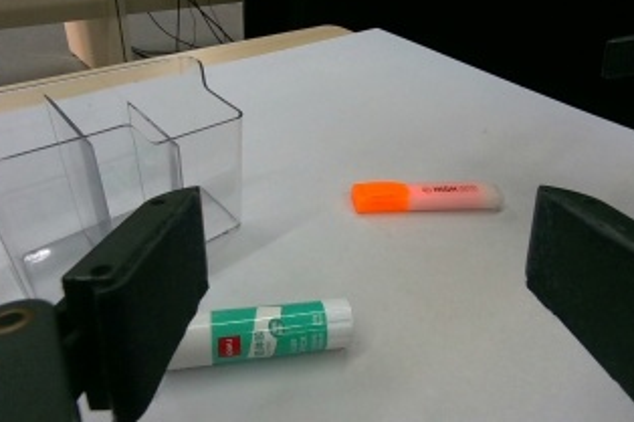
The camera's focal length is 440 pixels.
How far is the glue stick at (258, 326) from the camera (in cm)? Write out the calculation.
Actual size ≈ 2.4 cm
Edges: (256, 308), (262, 358)
Size in pixels = √((262 - 256)² + (358 - 308)²) = 50 px
Distance = focal length × actual size / size in pixels = 440 × 2.4 / 50 = 21.1 cm
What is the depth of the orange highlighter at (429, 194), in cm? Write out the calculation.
Actual size ≈ 11.9 cm
Edges: (352, 197), (499, 192)
Size in pixels = √((499 - 352)² + (197 - 192)²) = 147 px
Distance = focal length × actual size / size in pixels = 440 × 11.9 / 147 = 35.6 cm
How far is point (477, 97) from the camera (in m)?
0.53
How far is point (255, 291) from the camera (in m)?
0.26
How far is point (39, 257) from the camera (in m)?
0.20
